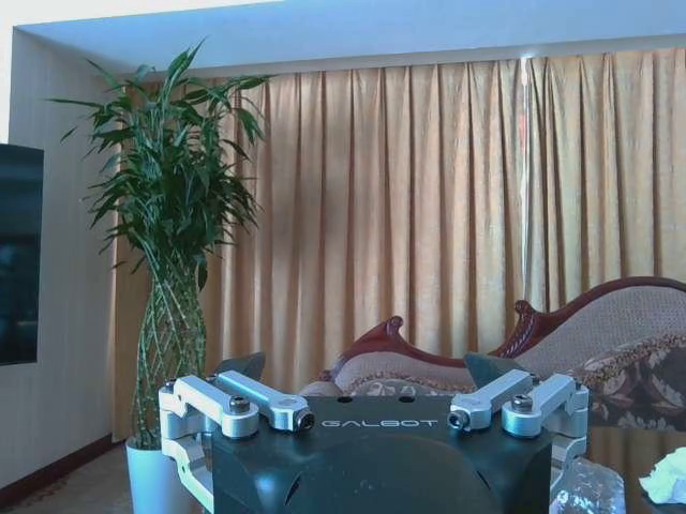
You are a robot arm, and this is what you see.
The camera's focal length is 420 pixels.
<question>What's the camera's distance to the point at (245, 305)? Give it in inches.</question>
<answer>It's 102.2 in away.</answer>
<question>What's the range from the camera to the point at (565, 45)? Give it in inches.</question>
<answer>It's 91.4 in away.</answer>
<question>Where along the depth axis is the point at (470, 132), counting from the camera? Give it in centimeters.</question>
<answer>About 245.5 cm from the camera.</answer>
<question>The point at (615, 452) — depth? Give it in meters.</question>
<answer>Close to 0.609 m.</answer>
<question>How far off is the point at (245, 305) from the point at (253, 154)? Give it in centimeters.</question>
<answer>About 93.7 cm.</answer>
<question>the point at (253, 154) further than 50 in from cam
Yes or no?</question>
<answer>Yes.</answer>
